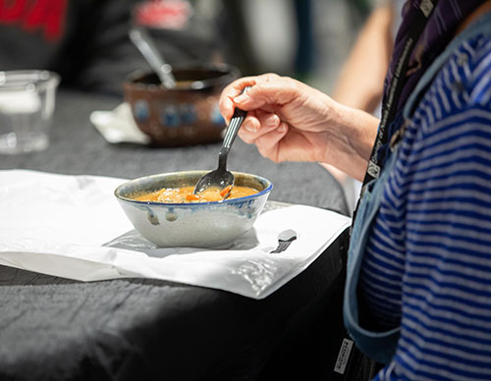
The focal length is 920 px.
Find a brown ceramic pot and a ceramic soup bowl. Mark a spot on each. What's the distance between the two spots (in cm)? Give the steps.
Brown ceramic pot: pixel (180, 104), depth: about 121.8 cm
Ceramic soup bowl: pixel (191, 214), depth: about 83.0 cm
Difference across the image: about 14.0 cm
Depth difference = 121.8 - 83.0 = 38.8 cm
Straight-line distance = sqrt(difference across the image^2 + depth difference^2) = sqrt(14.0^2 + 38.8^2) = 41.2 cm
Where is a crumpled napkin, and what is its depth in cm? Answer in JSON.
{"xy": [119, 126], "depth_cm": 136.8}
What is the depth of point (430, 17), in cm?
76.3
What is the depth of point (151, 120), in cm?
123.7
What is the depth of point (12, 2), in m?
1.82
